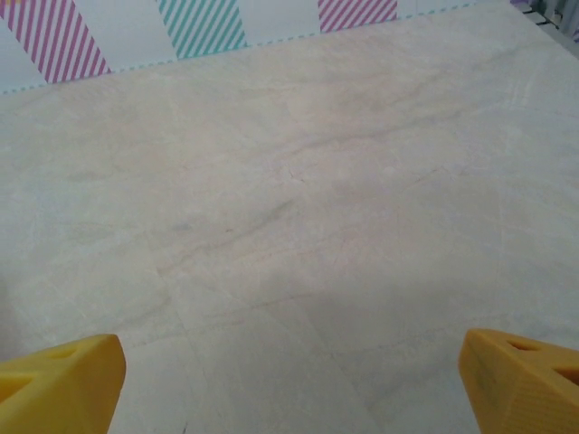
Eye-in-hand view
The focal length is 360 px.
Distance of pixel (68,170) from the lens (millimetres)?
300
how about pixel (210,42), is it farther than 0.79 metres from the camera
No
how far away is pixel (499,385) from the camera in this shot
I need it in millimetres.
78
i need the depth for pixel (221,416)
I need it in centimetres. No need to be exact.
16
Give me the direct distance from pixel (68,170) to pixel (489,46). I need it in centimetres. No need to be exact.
39
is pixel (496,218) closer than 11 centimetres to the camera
No
